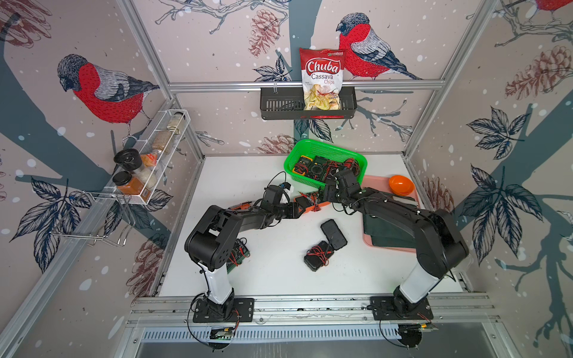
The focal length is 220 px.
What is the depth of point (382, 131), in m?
1.192
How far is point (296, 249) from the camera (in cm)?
88.0
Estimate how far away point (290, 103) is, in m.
1.076
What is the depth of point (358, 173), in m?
1.060
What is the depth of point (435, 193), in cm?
104.2
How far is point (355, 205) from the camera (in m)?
0.672
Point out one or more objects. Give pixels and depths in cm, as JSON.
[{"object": "black flat case", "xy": [334, 235], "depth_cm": 88.7}, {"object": "black case with leads", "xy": [318, 256], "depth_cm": 82.0}, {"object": "Chuba cassava chips bag", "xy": [323, 89], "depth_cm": 85.1}]
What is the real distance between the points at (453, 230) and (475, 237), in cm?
48.4
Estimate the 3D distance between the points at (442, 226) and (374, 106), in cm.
72.9
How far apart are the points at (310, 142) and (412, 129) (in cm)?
56.3
